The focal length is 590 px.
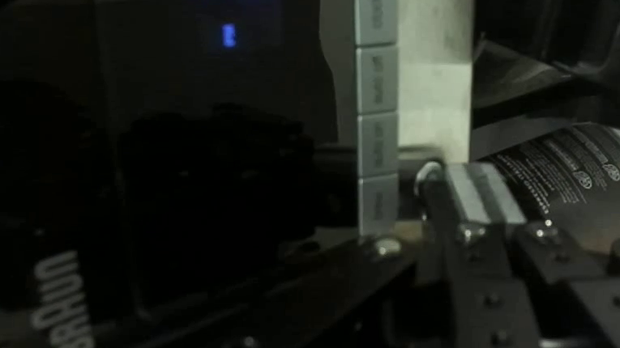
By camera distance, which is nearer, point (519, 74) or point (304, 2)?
point (304, 2)

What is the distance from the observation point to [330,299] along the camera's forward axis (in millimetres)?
105

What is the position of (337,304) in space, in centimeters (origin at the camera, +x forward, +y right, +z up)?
(10.3, 0.5, -2.2)

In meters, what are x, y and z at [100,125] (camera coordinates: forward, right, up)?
(0.114, -0.038, 0.009)

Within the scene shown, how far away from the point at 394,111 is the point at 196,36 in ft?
0.18

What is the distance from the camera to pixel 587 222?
0.27 m

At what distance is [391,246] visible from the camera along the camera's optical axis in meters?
0.12

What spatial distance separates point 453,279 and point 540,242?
0.099 feet

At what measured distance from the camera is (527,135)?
29.2 centimetres

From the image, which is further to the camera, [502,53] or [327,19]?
[502,53]

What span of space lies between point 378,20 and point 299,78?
0.03 meters

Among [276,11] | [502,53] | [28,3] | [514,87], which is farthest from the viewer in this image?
[514,87]

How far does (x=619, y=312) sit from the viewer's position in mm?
93

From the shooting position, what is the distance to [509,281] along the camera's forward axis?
0.336 ft

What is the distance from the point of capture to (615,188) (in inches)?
11.60

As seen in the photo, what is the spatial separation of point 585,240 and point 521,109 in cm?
7.1

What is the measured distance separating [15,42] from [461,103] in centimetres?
11.5

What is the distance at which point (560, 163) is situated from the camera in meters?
0.28

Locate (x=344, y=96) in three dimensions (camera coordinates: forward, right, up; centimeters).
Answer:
(14.3, 0.8, 1.9)

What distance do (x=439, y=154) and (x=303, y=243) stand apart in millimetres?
49

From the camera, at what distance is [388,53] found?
144mm

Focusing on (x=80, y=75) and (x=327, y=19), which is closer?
(x=80, y=75)

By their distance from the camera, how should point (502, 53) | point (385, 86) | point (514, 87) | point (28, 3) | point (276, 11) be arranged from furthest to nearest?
point (514, 87), point (502, 53), point (385, 86), point (276, 11), point (28, 3)
